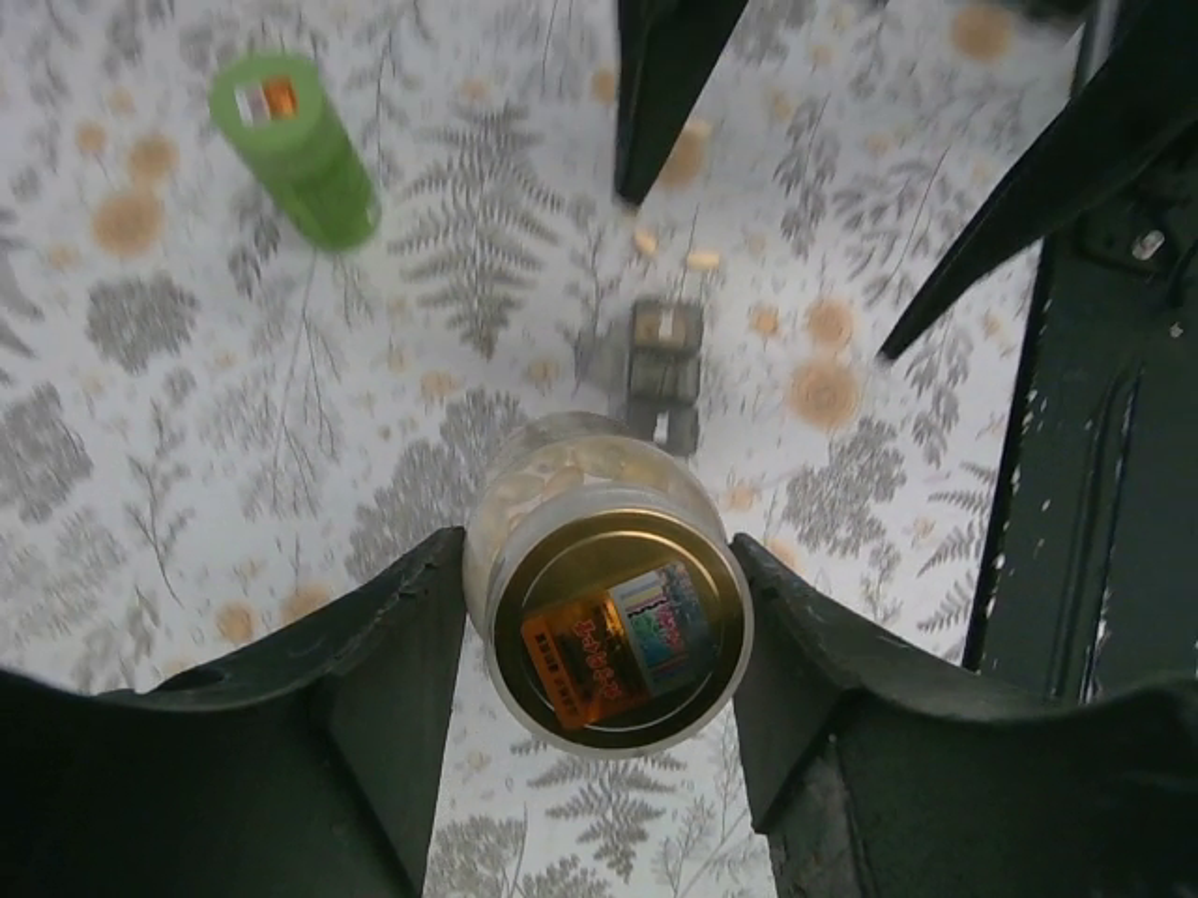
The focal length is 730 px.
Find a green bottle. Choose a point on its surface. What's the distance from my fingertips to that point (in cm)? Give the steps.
Where the fingertips would meet: pixel (592, 550), depth ≈ 14.9 cm
Green bottle: pixel (268, 101), depth ≈ 31.7 cm
Forward = object depth − fingertip depth = 31.7 − 14.9 = 16.8 cm
Right of the fingertips ≈ -14.4 cm
Down from the fingertips ≈ -17.5 cm
Straight-line distance = √(forward² + right² + down²) = √(16.8² + (-14.4)² + (-17.5)²) = 28.2 cm
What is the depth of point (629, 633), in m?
0.10
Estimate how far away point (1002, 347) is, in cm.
42.8
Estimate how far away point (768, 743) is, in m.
0.10
